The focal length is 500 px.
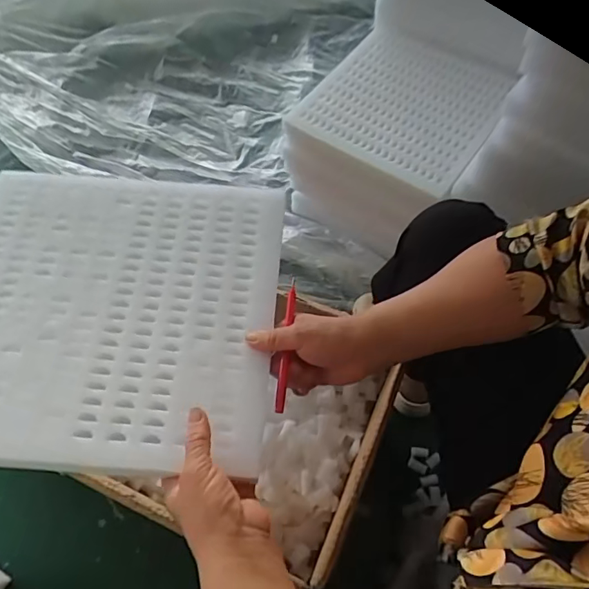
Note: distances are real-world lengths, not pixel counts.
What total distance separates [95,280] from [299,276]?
1.900 ft

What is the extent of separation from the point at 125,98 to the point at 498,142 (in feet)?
3.824

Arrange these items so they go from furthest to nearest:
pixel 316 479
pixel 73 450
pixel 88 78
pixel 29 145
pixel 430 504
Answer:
1. pixel 88 78
2. pixel 29 145
3. pixel 430 504
4. pixel 316 479
5. pixel 73 450

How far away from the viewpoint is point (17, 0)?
167.3 centimetres

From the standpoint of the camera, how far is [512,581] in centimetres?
29.5

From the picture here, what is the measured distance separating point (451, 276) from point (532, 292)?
2.75 inches

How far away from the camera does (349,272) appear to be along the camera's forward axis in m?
1.005

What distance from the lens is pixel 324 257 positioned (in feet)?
3.328

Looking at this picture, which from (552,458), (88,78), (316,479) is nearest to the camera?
(552,458)

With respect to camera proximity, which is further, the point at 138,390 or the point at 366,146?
the point at 366,146

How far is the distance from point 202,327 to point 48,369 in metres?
0.149

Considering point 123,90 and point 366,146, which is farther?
point 123,90

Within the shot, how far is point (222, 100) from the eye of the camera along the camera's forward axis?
147.0cm

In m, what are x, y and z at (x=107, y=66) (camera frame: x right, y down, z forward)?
(-0.557, -0.677, 1.480)

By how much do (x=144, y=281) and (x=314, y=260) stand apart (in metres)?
0.567

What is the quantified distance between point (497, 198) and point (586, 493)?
1.875 feet

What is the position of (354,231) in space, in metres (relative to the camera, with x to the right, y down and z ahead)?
(0.123, -0.128, 1.013)

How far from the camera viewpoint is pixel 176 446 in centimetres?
44.0

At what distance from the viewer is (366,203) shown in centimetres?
95.1

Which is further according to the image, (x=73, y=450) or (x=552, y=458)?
(x=73, y=450)

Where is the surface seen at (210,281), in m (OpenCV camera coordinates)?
(-0.090, -0.014, 0.533)

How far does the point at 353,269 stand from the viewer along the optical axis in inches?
39.30

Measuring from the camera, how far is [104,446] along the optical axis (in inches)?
17.25
